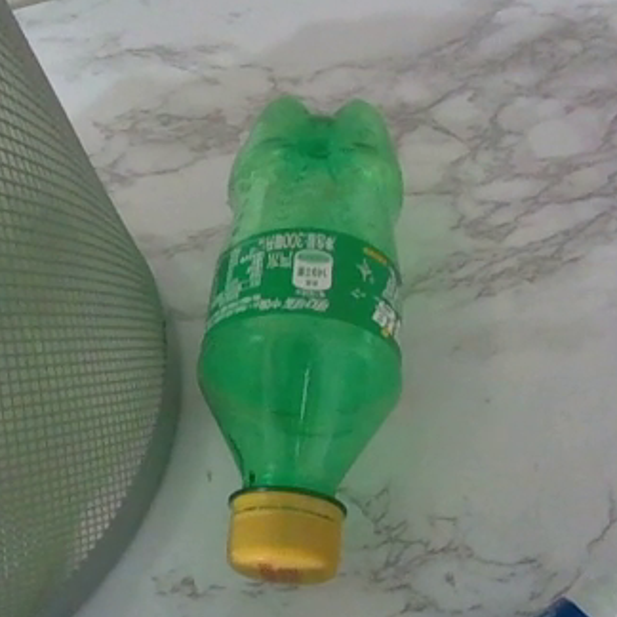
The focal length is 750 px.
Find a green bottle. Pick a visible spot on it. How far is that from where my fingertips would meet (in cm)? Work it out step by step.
Where the fingertips would meet: at (269, 615), depth ≈ 9.3 cm
Green bottle: at (303, 320), depth ≈ 20.6 cm
Forward = object depth - fingertip depth = 20.6 - 9.3 = 11.3 cm
Right of the fingertips ≈ 1.0 cm
Down from the fingertips ≈ -3.7 cm
Distance = √(forward² + right² + down²) = √(11.3² + 1.0² + (-3.7)²) = 11.9 cm
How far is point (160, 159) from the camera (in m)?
0.351
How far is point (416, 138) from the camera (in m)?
0.314
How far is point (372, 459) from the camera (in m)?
0.241
